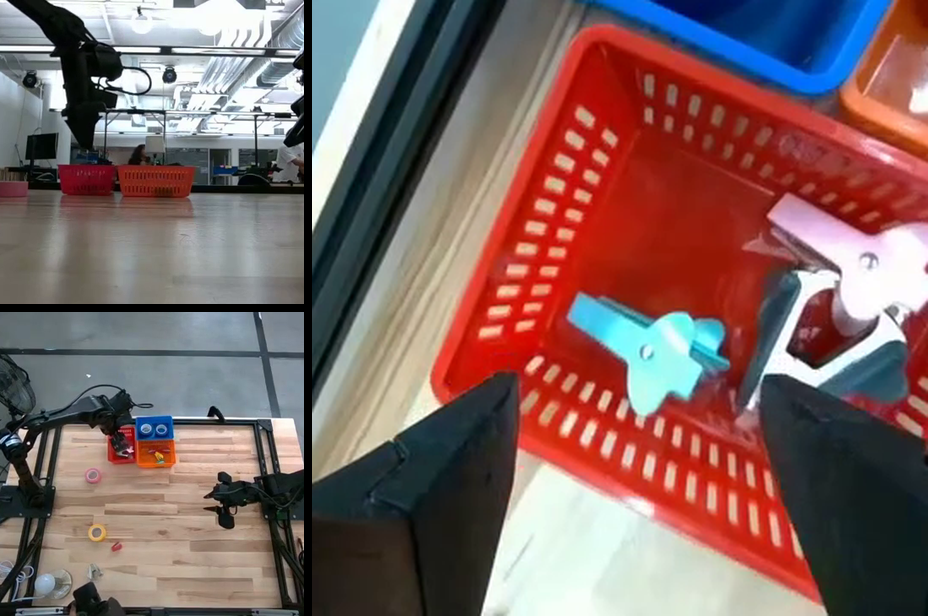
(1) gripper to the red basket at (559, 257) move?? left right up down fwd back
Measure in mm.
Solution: 23 mm left, 8 mm up and 91 mm forward
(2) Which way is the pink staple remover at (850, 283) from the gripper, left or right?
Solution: Right
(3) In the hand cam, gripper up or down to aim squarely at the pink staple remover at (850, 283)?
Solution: Up
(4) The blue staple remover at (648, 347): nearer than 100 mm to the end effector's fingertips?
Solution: Yes
